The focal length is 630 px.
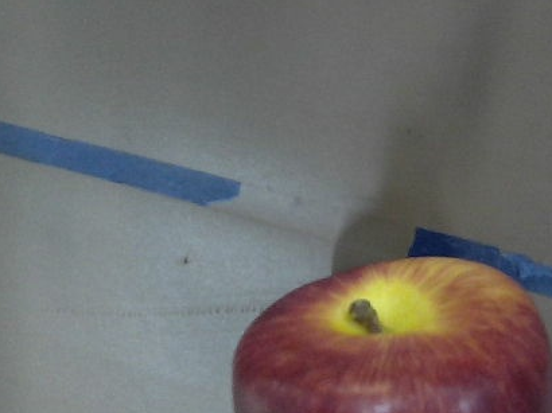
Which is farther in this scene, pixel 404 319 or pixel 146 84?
pixel 146 84

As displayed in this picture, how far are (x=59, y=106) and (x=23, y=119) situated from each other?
0.045 ft

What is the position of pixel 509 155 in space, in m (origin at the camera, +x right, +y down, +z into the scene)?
(0.058, -0.013, 0.153)

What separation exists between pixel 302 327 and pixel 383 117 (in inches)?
2.34

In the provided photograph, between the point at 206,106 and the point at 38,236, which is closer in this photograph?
the point at 206,106

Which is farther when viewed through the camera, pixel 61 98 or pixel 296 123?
pixel 61 98

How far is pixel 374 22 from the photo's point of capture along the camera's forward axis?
15.4 cm

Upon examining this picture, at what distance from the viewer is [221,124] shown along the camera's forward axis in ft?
0.57

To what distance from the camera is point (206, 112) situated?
0.574 ft

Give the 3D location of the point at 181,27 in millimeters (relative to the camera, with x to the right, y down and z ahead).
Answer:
(-25, -47, 170)

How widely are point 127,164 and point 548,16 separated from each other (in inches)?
4.68

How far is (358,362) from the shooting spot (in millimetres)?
121

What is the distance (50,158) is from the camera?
194mm

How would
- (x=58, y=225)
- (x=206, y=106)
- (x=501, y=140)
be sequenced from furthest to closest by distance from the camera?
1. (x=58, y=225)
2. (x=206, y=106)
3. (x=501, y=140)

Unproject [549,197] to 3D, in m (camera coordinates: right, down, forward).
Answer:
(0.069, -0.002, 0.153)

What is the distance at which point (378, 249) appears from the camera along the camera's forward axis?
171mm

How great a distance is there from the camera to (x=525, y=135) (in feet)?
0.49

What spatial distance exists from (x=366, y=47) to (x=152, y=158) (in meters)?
0.07

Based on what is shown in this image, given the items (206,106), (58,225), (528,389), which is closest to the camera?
(528,389)

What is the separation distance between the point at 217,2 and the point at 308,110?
3.6cm

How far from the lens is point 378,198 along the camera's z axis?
0.548 ft

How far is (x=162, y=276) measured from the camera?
195 mm

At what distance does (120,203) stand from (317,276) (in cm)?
6.3
